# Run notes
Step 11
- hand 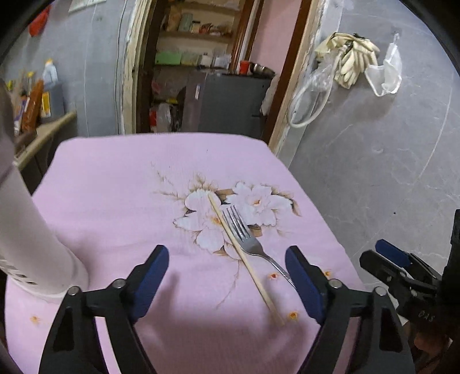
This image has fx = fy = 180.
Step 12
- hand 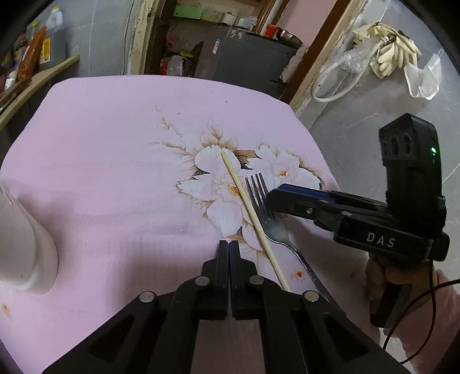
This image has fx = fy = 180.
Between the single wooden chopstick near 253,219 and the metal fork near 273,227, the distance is 0.8 inches.
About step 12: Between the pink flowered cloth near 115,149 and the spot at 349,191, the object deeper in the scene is the spot at 349,191.
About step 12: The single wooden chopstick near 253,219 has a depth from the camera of 5.9 inches.
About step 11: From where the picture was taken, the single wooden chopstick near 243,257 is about 7.2 inches away.
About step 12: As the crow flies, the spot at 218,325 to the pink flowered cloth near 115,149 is 6.7 inches.
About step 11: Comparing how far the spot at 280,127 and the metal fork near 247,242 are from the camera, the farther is the spot at 280,127.
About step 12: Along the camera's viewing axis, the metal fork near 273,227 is 5.9 inches out.
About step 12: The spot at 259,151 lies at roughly 8.1 inches from the camera.
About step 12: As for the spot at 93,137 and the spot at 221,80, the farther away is the spot at 221,80.
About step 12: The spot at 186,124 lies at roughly 7.6 inches from the camera.
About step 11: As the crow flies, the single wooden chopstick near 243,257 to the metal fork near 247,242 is 0.8 inches.
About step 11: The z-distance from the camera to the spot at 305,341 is 4.6 inches.
